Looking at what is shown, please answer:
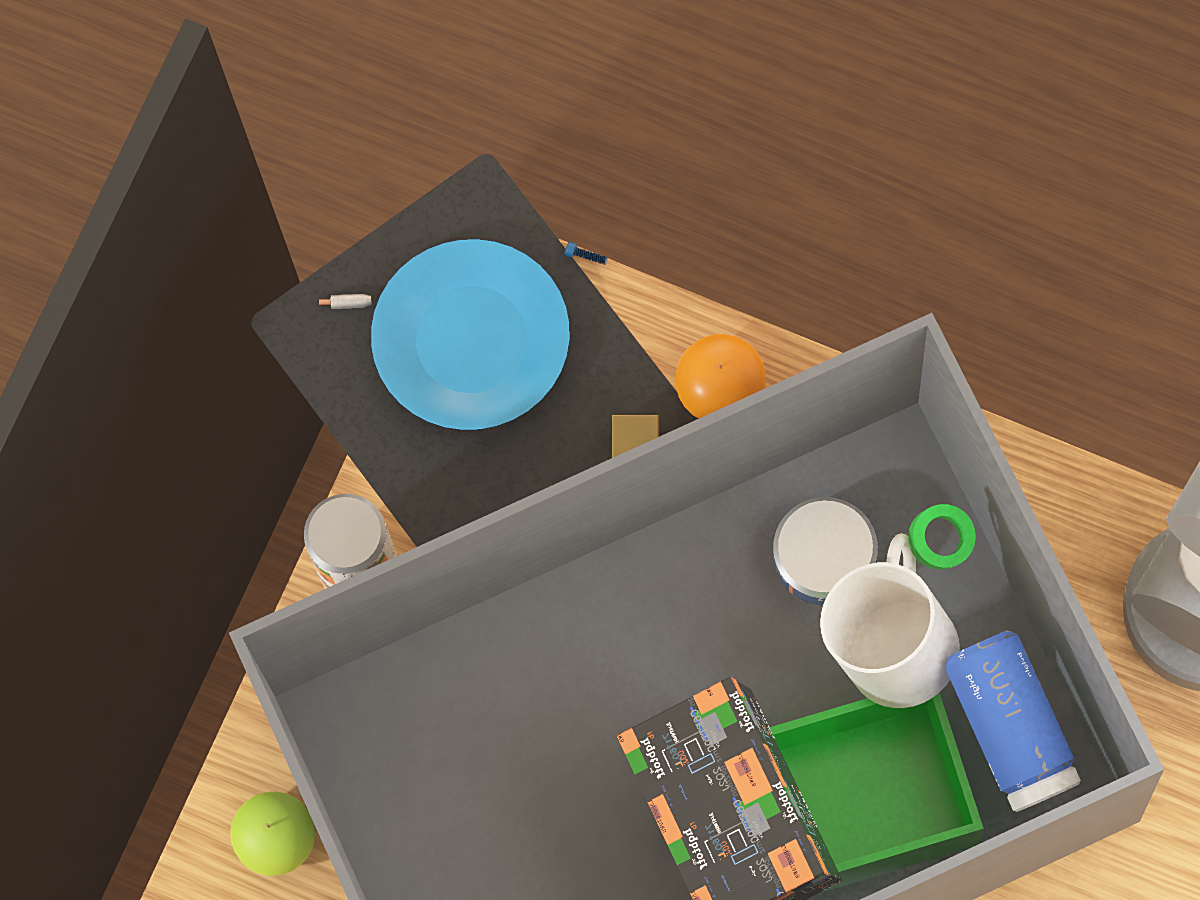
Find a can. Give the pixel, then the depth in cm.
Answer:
[346, 538], 331.7 cm

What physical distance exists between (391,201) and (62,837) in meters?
0.841

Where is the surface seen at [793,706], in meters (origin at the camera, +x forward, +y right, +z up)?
(3.387, 0.158, -0.209)

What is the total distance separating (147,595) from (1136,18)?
129.3cm

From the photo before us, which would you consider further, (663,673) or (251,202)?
(251,202)

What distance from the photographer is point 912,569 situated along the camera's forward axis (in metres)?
3.313

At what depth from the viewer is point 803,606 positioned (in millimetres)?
3409

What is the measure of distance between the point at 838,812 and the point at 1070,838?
0.201 metres

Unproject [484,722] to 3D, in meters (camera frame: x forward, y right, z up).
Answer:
(3.394, -0.094, -0.222)

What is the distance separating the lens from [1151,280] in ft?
14.491

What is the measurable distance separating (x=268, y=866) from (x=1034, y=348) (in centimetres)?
137.1

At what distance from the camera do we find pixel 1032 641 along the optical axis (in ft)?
11.133

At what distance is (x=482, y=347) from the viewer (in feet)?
11.411

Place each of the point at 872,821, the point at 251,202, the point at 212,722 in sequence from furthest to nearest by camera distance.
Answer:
the point at 212,722 > the point at 251,202 > the point at 872,821

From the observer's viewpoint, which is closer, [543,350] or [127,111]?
[543,350]

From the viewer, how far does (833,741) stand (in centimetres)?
337.5

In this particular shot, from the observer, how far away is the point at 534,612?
11.210 feet

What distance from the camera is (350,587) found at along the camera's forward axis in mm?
3205
